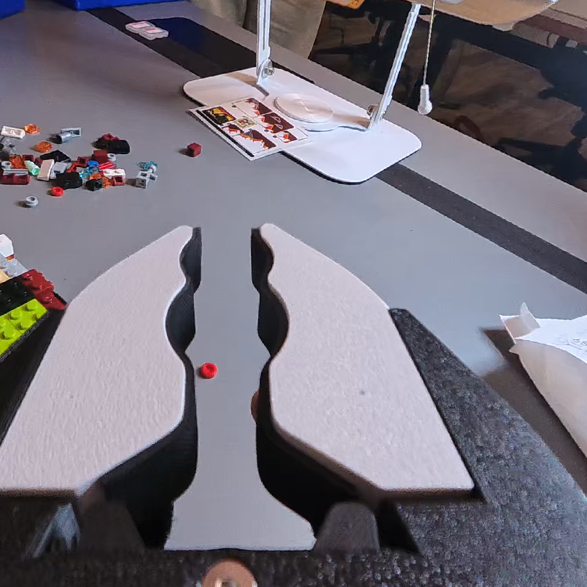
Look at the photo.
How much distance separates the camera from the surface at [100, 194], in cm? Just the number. 31.8
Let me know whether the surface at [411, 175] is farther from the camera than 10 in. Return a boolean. true
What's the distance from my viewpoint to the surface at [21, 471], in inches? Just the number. 2.5
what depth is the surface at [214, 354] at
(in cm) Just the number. 25.0
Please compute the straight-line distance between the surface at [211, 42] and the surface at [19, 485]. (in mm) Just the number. 656
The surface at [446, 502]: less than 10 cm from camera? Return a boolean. true
